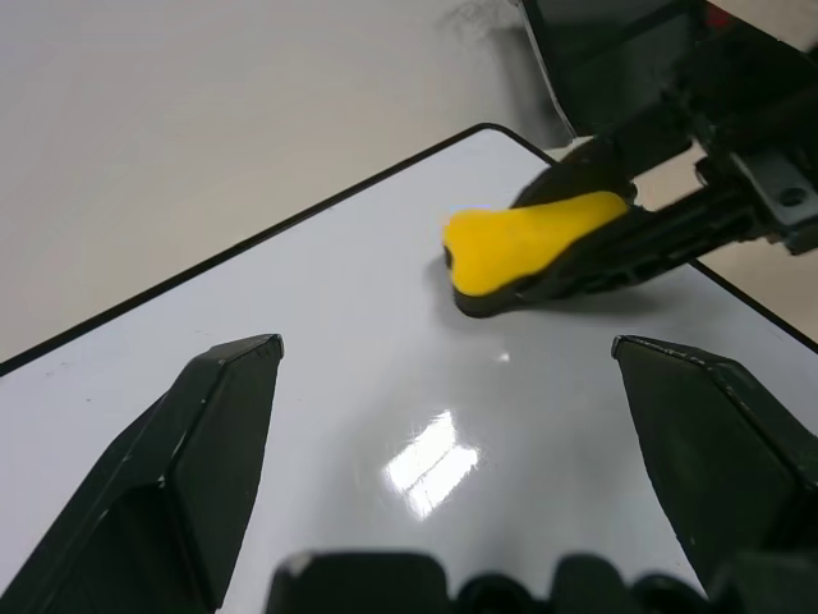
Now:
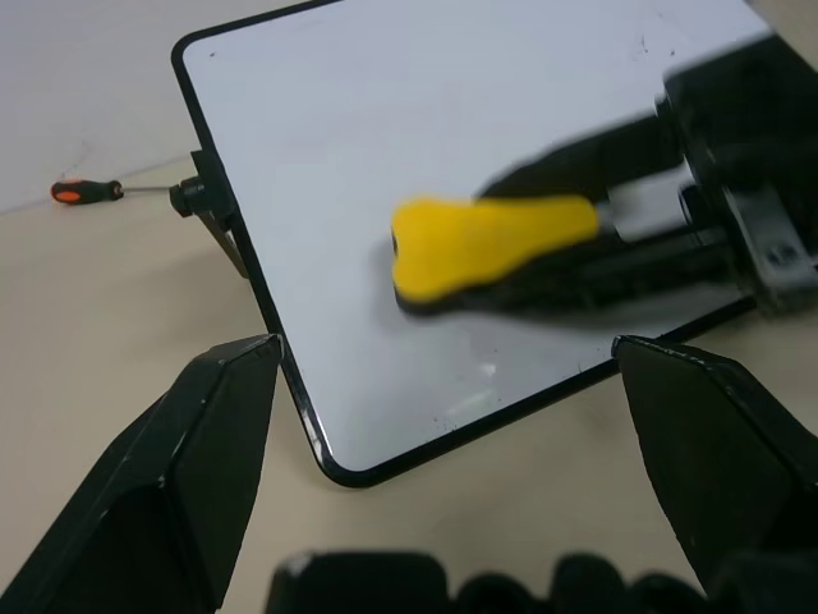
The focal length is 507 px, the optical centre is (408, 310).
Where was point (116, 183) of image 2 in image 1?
out of view
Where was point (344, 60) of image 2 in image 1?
[104, 435]
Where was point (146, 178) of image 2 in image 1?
out of view
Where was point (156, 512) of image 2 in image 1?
on the gripper
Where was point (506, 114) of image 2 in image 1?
[343, 450]
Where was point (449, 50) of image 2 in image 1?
hidden
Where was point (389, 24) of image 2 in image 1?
[164, 359]
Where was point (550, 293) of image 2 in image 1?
moved
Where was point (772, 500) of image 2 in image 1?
on the gripper
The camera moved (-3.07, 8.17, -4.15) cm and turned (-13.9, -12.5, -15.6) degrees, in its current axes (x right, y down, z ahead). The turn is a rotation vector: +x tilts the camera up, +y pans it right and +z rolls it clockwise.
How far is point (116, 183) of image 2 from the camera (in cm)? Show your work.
Same point in image 1: out of view, so can't triangulate
Depth by eye ≈ 36.4 cm
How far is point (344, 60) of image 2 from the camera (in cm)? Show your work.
Same point in image 1: (104, 435)
Lens distortion: small
With the camera's turn undone = (104, 435) rotated by (13.9, 12.5, 15.6) degrees = (237, 242)
Disparity in y = 242 - 60 = 182 px
Pixels from centre = 242 - 310 = -68 px
Depth = (focal length * move down - pixels from centre * move ahead) / disparity = (507 * 8.17 - (-68) * (-4.15)) / 182 = (4142.19 - 282.2) / 182 = 3859.99 / 182 = 21.2 cm
